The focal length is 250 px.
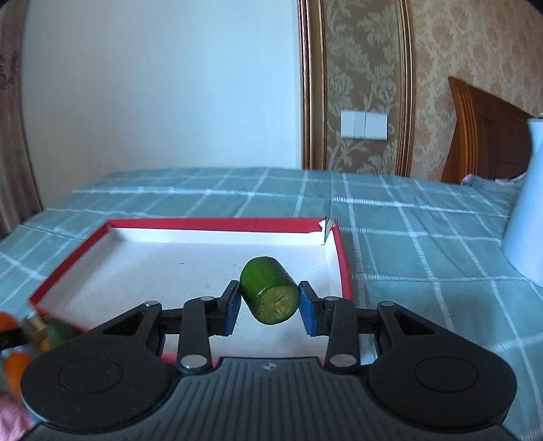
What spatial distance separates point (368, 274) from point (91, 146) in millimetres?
1048

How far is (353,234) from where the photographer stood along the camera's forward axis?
1.102 feet

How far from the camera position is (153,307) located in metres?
0.08

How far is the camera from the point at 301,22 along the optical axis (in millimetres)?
585

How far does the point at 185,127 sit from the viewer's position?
809mm

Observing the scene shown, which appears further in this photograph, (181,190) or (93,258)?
(181,190)

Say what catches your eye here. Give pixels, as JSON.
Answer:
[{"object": "white jug", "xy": [528, 204]}]

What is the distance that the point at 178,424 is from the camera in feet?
0.11

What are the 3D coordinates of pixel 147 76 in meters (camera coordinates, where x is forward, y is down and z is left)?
(0.708, -0.529, 0.428)

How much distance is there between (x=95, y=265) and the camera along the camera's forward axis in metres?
0.28

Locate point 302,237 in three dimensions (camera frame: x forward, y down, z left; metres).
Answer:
(0.309, 0.015, -0.041)

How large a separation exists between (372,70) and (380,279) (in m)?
0.74

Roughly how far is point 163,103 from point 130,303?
0.77m

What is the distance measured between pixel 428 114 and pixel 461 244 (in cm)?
75.9

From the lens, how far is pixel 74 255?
25.2cm

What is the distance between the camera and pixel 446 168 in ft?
2.84

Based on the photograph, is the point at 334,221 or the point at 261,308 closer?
the point at 261,308

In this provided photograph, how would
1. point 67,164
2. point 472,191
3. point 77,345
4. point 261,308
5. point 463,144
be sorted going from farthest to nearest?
1. point 67,164
2. point 463,144
3. point 472,191
4. point 261,308
5. point 77,345
